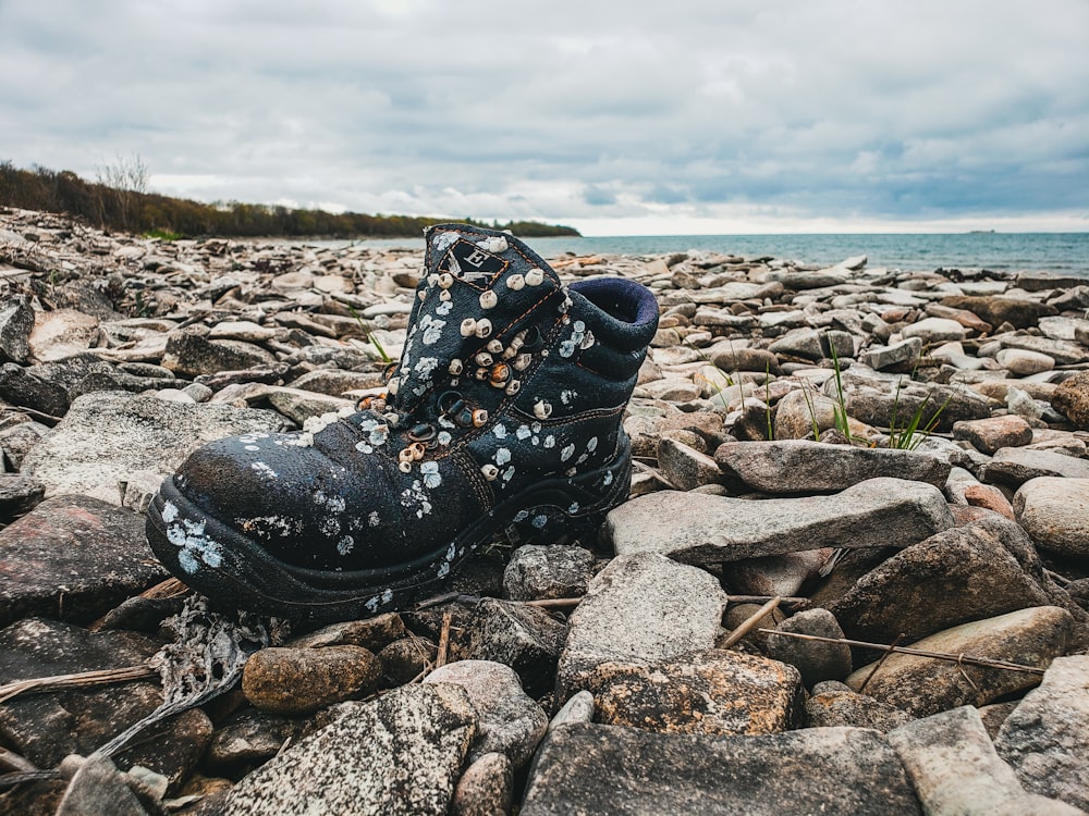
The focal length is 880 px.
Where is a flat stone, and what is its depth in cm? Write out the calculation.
Pixel: (778, 520)
Opposite edges: (604, 533), (947, 510)
Size in the image = √((947 - 604)² + (533 - 510)²) = 344 px
Physical size ≈ 22.1 cm
Distance = focal length × physical size / size in the image = 880 × 22.1 / 344 = 56.5 cm
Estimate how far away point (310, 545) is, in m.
0.495
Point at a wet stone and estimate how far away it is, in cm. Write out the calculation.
Pixel: (938, 586)
Opposite edges: (833, 613), (1020, 565)
Size in the image = √((1020 - 833)² + (613 - 565)²) = 193 px
Physical size ≈ 10.7 cm
Distance = focal length × physical size / size in the image = 880 × 10.7 / 193 = 48.8 cm
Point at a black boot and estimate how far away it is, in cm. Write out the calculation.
Pixel: (426, 446)
Opposite edges: (191, 585), (657, 307)
Size in the image = √((657 - 191)² + (585 - 307)²) = 543 px
Physical size ≈ 34.2 cm
Distance = focal length × physical size / size in the image = 880 × 34.2 / 543 = 55.4 cm
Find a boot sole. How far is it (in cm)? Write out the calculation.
Pixel: (382, 585)
Opposite edges: (173, 572), (624, 497)
Size in the image = √((624 - 173)² + (572 - 497)²) = 457 px
Physical size ≈ 26.2 cm
Distance = focal length × physical size / size in the image = 880 × 26.2 / 457 = 50.5 cm
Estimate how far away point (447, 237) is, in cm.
56.8
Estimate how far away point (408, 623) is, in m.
0.533
